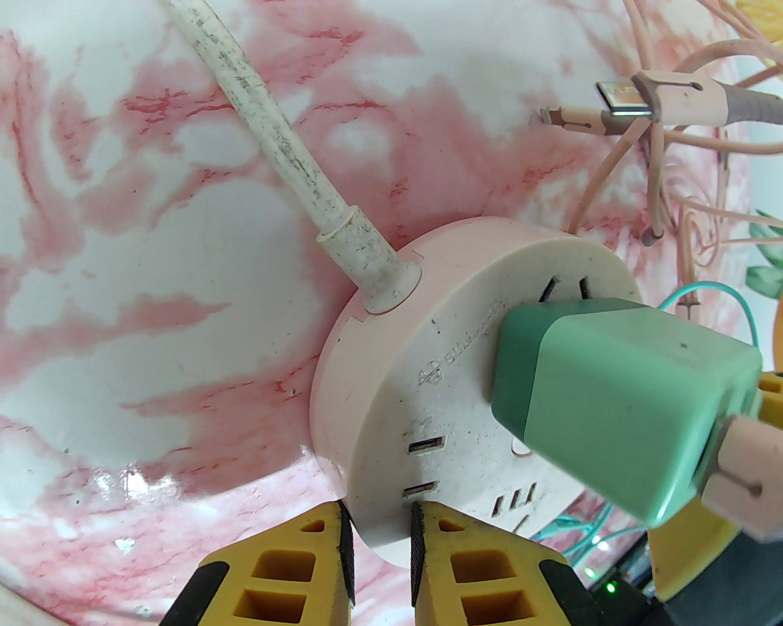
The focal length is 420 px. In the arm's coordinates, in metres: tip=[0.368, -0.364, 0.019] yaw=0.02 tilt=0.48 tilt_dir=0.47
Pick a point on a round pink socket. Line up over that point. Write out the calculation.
Round pink socket: pixel (392, 367)
Spot straight below the gripper: (357, 504)
Error right in the image ≈ 0.002 m
Error up in the image ≈ 0.040 m
Image right, in the arm's axes = (cos(yaw), sin(yaw)) = (cos(0.02), sin(0.02)) = (1.000, 0.020)
Image up, in the arm's axes = (-sin(yaw), cos(yaw)) = (-0.020, 1.000)
Move = error right × image right + error up × image up = 0.002 × (1.000, 0.020) + 0.040 × (-0.020, 1.000) = (0.001, 0.040) m
Target = tip + move = (0.368, -0.364) + (0.001, 0.040) = (0.369, -0.324) m
Distance to move = √(0.001² + 0.040²) = 0.040 m
Lined up already (within 0.02 m)? 0.040 ≥ 0.02, so no
